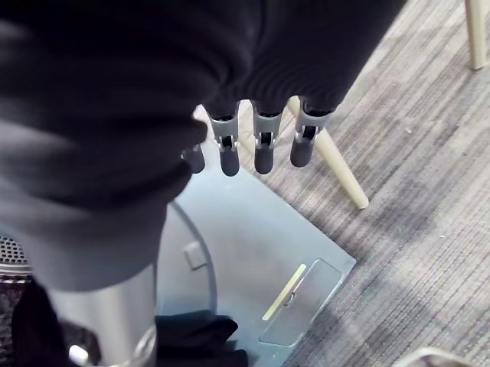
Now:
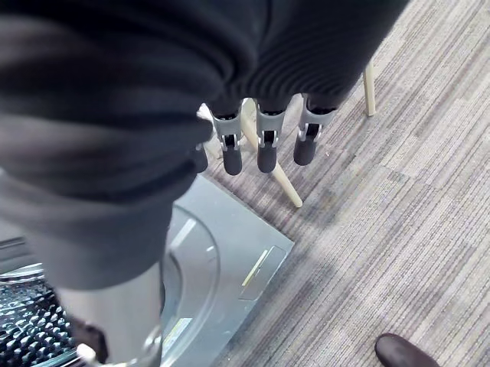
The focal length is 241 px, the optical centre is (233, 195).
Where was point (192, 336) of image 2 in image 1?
out of view
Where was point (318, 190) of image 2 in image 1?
[396, 183]
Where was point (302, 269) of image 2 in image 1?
[370, 304]
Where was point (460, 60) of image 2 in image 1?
out of view
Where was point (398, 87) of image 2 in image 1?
out of view
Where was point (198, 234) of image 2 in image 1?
hidden
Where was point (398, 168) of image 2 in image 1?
out of view
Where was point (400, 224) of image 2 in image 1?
out of view
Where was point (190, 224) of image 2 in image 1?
hidden
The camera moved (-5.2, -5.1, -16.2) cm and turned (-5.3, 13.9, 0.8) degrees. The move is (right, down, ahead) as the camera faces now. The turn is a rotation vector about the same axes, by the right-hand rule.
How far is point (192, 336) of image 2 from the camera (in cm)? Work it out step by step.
In image 1: out of view, so can't triangulate
Estimated depth: about 43.6 cm
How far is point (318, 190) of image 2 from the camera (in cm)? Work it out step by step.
In image 1: (396, 183)
Lens distortion: small
With the camera's turn undone = (396, 183) rotated by (5.3, -13.9, -0.8) degrees = (322, 161)
Shift in y = 161 - 190 = -29 px
Pixels from centre = 161 - 195 = -34 px
Depth = (focal length * move down - pixels from centre * move ahead) / shift = (241 * (-5.1) - (-34) * (-16.2)) / (-29) = (-1229.1 - 550.8) / (-29) = -1779.9 / (-29) = 61.4 cm
